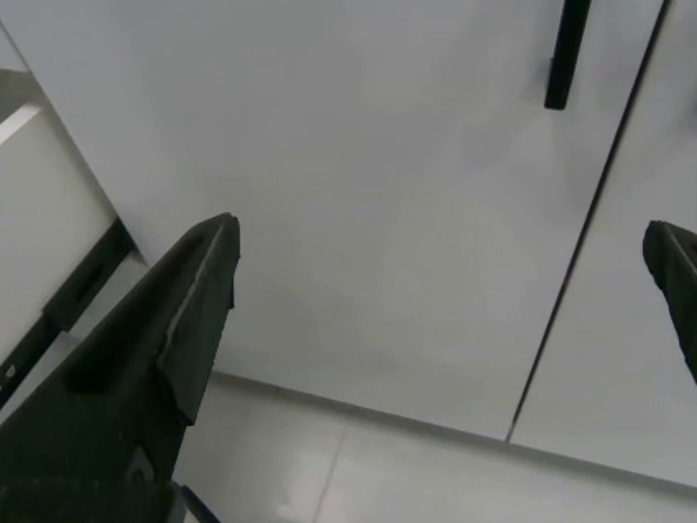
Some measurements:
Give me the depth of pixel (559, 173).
33.5 centimetres
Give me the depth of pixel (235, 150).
43.1 centimetres
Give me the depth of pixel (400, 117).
35.2 centimetres
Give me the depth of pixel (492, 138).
33.5 centimetres
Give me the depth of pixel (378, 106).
35.1 centimetres
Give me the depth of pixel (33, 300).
48.4 centimetres
